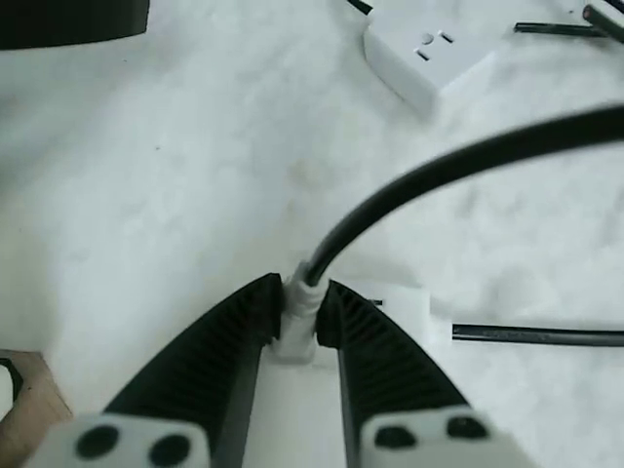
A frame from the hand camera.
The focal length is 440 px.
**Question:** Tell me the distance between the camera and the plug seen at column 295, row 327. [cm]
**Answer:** 13

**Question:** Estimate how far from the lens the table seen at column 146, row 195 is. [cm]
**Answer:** 20

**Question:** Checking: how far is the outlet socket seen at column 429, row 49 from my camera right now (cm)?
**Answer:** 18

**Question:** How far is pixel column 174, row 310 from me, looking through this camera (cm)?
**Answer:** 18

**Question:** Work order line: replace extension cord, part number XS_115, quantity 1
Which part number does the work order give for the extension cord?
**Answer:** The work order gives the part number XS_115.

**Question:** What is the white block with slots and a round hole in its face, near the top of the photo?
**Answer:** An electrical outlet socket

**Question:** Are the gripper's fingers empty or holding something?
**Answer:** Holding something

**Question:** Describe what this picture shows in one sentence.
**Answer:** A robot gripper with black fingers holds a white connector on a black cable over a pale surface, with white electrical outlets and other black cables nearby.

